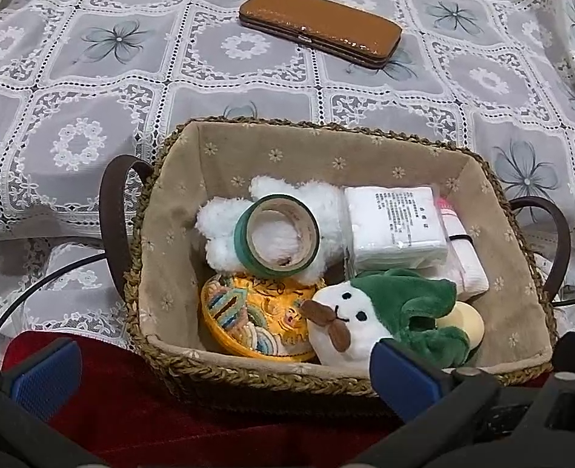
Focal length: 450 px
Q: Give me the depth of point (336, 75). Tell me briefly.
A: From where the picture was taken, point (336, 75) is about 36.5 centimeters away.
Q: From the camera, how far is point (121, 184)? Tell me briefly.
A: The distance between the lens and point (121, 184) is 21.0 centimeters.
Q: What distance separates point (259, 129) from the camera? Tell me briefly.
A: Point (259, 129) appears at a camera distance of 29.8 centimeters.
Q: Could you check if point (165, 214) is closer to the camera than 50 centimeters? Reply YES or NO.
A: YES
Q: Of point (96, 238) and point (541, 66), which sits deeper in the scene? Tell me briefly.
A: Looking at point (96, 238) and point (541, 66), the one further back is point (541, 66).
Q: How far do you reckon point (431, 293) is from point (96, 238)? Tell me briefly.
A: Measured point to point, point (431, 293) and point (96, 238) are 23.9 centimeters apart.
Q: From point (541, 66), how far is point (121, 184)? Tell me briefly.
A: Measured point to point, point (541, 66) and point (121, 184) are 45.7 centimeters apart.
